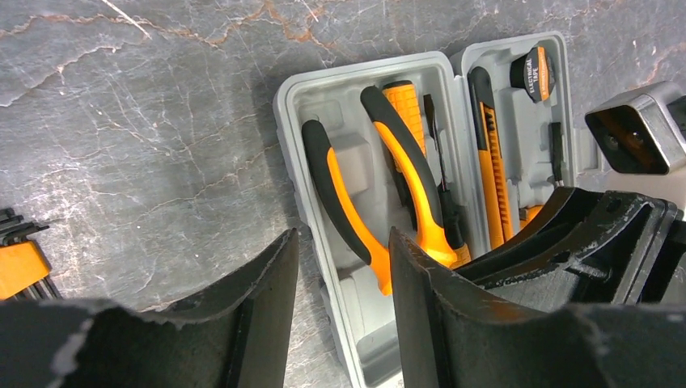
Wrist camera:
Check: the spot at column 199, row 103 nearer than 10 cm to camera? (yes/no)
No.

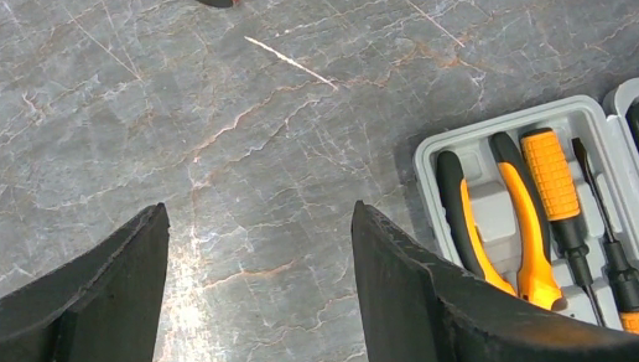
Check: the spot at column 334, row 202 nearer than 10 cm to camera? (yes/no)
No.

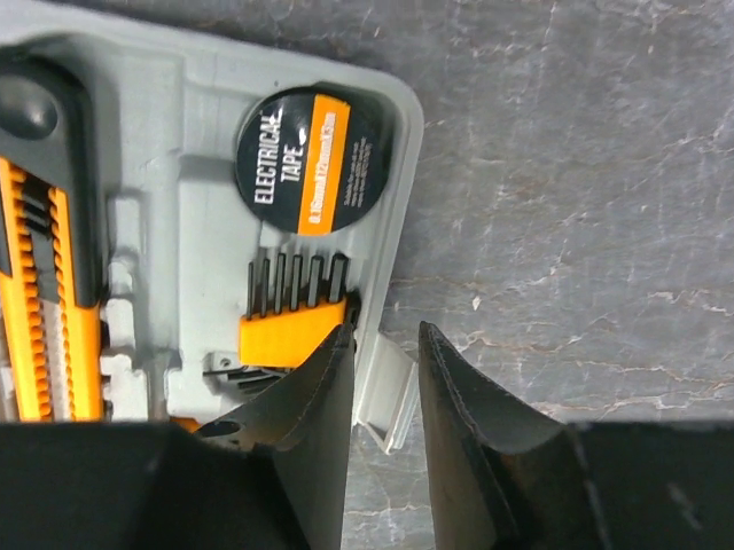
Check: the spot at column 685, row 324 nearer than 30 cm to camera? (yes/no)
Yes.

